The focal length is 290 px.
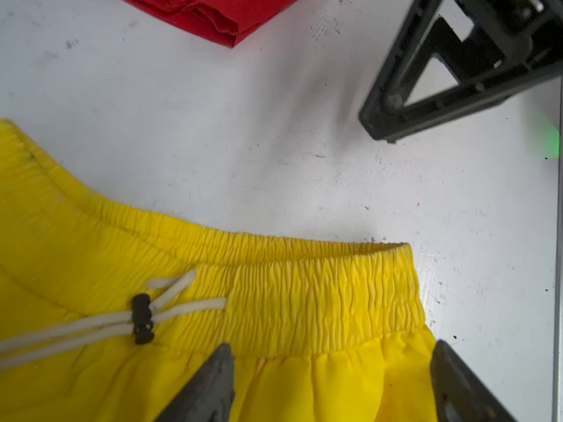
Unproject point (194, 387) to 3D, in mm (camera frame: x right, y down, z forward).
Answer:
(-21, 41, 81)

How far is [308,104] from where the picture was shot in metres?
0.266

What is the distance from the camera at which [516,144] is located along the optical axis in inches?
10.27

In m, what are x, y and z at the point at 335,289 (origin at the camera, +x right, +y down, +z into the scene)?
(0.032, 0.041, 0.166)

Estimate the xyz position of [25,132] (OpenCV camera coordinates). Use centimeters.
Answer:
(-18.6, -5.6, 24.8)

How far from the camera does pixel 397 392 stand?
0.165 meters

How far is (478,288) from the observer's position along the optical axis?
215 millimetres

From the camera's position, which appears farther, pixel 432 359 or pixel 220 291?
pixel 220 291

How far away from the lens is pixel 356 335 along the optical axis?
6.50 inches

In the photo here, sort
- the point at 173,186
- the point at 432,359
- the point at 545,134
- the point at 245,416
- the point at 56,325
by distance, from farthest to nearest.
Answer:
the point at 545,134 → the point at 173,186 → the point at 56,325 → the point at 245,416 → the point at 432,359

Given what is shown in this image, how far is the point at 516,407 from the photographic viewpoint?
0.190m

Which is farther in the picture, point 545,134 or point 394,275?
point 545,134

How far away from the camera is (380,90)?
4.64 inches

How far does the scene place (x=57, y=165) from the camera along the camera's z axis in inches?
9.30

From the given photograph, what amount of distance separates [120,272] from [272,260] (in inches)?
3.56

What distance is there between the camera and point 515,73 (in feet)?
0.287

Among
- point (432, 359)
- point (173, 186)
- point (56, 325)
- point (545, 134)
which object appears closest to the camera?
point (432, 359)

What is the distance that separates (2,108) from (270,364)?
26.7cm

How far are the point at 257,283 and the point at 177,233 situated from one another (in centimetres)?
7.2

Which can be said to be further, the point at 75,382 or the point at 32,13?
the point at 32,13

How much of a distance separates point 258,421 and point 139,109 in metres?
0.229

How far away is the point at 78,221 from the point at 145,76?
0.133 meters

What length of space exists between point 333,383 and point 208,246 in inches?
4.55
